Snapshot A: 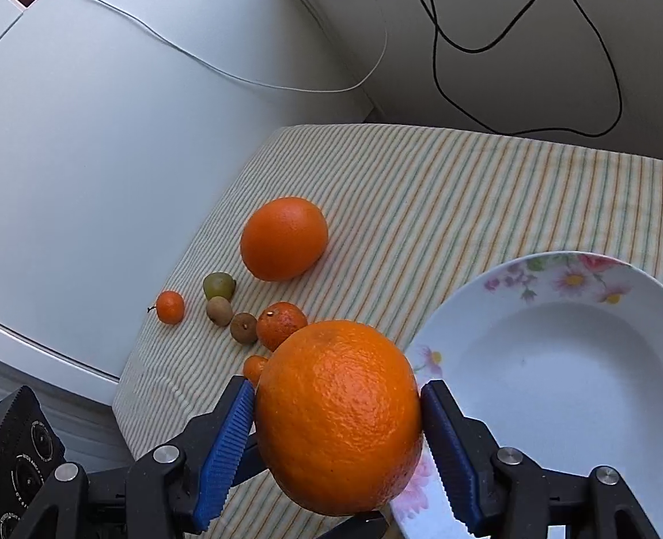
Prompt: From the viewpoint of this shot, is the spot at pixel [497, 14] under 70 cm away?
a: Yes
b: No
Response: a

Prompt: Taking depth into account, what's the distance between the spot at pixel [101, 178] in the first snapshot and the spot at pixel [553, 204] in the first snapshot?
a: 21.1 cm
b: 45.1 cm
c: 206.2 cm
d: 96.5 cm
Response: b

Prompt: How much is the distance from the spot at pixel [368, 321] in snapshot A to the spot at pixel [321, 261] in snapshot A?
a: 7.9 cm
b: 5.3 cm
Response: a

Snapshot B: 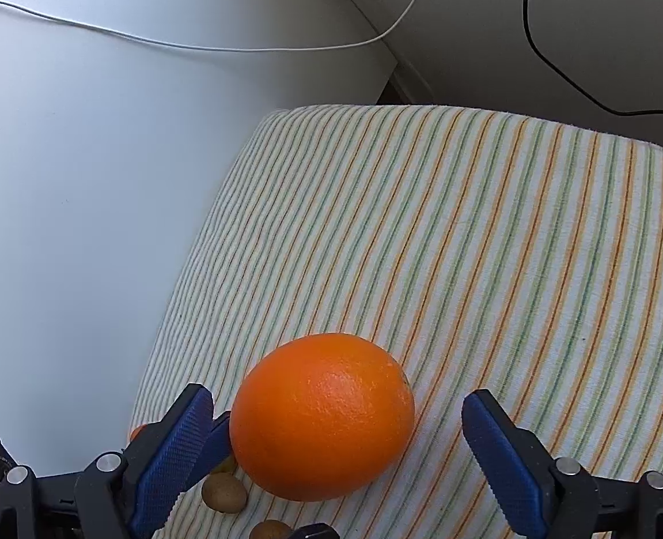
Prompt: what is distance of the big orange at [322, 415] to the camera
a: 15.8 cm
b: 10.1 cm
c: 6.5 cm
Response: b

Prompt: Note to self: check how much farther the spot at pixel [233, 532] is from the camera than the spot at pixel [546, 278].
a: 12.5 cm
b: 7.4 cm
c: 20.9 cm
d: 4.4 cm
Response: d

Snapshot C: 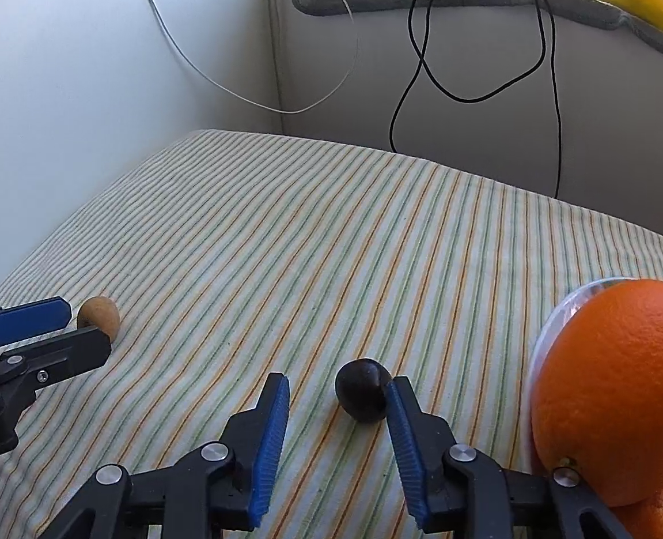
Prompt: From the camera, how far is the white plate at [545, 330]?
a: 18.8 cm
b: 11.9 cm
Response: b

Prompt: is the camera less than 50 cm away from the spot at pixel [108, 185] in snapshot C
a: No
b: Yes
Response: b

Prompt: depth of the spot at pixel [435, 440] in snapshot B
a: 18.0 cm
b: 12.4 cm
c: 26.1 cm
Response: b

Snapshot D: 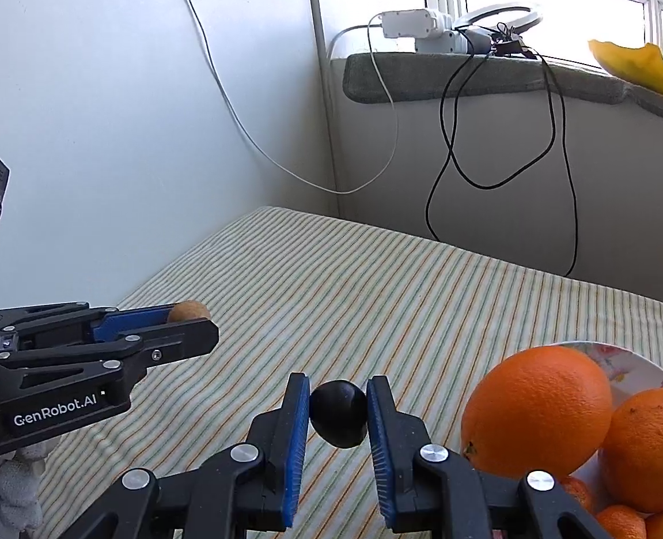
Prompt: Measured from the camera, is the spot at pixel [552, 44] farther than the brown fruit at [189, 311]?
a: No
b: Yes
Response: b

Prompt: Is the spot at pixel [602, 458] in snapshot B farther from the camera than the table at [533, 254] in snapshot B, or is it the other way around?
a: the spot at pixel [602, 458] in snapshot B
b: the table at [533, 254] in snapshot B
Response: b

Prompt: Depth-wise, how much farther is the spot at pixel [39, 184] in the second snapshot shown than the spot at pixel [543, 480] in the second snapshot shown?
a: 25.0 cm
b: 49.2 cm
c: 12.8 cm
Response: c

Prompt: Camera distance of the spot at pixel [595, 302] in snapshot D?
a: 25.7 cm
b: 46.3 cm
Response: a

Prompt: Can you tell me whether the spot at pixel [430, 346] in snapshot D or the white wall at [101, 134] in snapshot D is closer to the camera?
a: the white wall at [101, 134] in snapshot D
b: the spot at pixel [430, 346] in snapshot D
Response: b

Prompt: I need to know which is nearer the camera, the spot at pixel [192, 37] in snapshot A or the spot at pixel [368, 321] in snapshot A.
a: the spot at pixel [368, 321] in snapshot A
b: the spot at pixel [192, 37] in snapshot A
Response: a

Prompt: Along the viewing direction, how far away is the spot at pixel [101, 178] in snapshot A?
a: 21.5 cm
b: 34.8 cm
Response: b

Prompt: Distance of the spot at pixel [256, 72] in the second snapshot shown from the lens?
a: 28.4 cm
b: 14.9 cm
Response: a

